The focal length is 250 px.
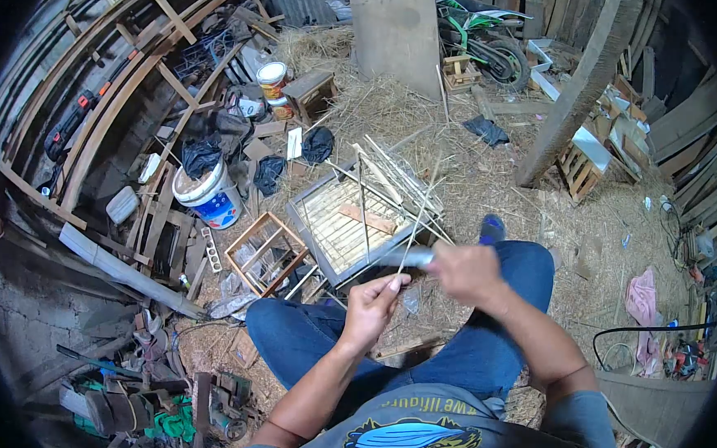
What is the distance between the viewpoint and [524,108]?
1210 millimetres

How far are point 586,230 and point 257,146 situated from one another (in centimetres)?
187.5

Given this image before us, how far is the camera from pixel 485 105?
1188 mm

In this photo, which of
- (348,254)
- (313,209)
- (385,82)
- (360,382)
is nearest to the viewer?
(360,382)

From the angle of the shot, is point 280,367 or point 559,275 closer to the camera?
point 280,367

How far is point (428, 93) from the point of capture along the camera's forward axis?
1346 mm

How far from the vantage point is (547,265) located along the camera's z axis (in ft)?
1.45

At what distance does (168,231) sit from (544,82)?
2533mm

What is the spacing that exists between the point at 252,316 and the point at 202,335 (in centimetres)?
68.8

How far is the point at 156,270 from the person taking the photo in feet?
3.92

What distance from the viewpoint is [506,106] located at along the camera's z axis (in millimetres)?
1249

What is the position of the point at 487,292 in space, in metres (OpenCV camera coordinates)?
(0.194, 0.103, 0.336)

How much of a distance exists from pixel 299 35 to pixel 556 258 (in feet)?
7.18

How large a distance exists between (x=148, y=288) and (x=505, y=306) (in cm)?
120.6

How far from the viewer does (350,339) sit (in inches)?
13.42

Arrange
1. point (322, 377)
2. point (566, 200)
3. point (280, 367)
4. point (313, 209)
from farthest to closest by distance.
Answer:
point (566, 200) → point (313, 209) → point (280, 367) → point (322, 377)

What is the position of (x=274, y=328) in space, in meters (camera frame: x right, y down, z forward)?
(-0.191, 0.237, 0.519)

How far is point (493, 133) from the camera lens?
1130 millimetres

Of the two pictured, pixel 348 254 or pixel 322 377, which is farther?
pixel 348 254

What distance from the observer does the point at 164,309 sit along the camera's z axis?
1.09 metres

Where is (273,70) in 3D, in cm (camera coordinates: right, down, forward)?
(-49.8, -89.6, 122.1)

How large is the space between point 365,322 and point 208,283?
3.786ft

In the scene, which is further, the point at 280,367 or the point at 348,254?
the point at 348,254
